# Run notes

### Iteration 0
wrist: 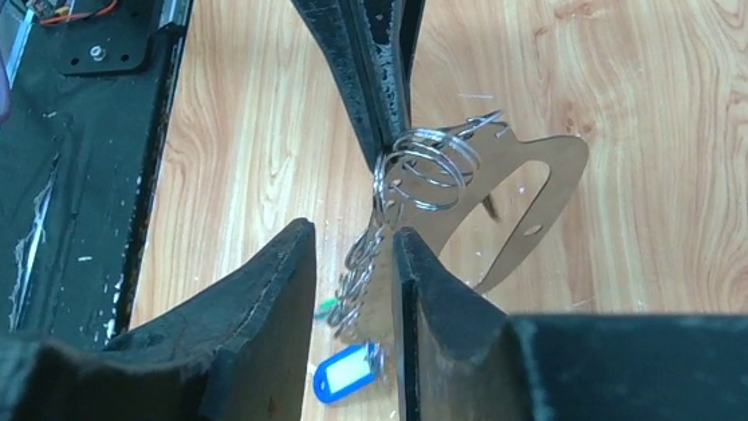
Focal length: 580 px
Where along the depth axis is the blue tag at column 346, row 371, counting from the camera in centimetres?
30.9 cm.
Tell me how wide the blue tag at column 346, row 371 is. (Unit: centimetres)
2.2 cm.

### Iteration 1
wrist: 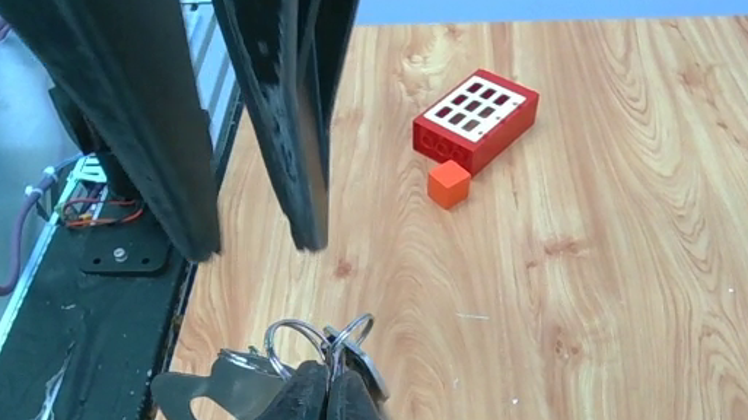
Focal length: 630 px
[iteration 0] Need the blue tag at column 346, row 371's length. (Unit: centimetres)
4.0 cm.
